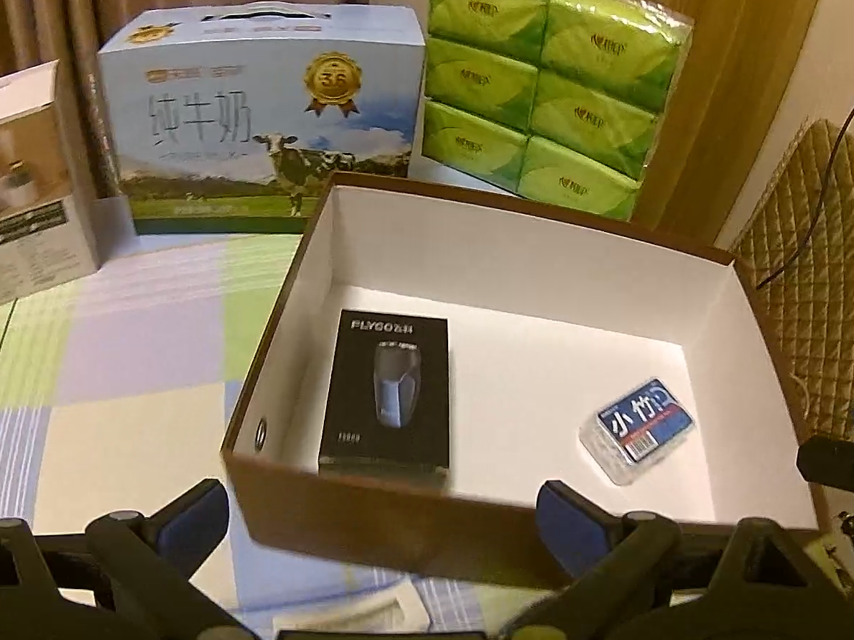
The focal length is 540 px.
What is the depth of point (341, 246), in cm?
43.4
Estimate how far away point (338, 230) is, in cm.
42.3
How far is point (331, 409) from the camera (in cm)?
33.5
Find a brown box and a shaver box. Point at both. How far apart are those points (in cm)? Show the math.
Brown box: pixel (562, 307), depth ≈ 44.9 cm
Shaver box: pixel (387, 407), depth ≈ 33.8 cm
Gap in the image plane ≈ 17.1 cm
Depth gap = 44.9 - 33.8 = 11.1 cm
Distance = sqrt(gap in the image plane^2 + depth gap^2) = sqrt(17.1^2 + 11.1^2) = 20.4 cm
